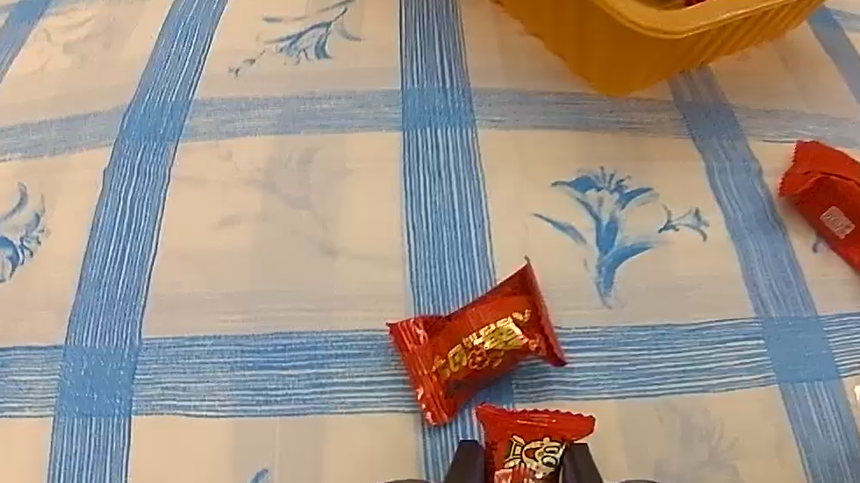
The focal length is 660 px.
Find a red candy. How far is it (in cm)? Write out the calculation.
Location: (458, 353)
Edges: (409, 376), (548, 314)
Size in the image = √((548 − 409)² + (376 − 314)²) = 152 px
Physical size ≈ 4.4 cm
Distance from the camera = focal length × physical size ÷ size in the image = 660 × 4.4 ÷ 152 = 19.1 cm
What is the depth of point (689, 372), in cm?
21.0
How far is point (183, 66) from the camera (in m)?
0.249
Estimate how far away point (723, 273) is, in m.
0.233
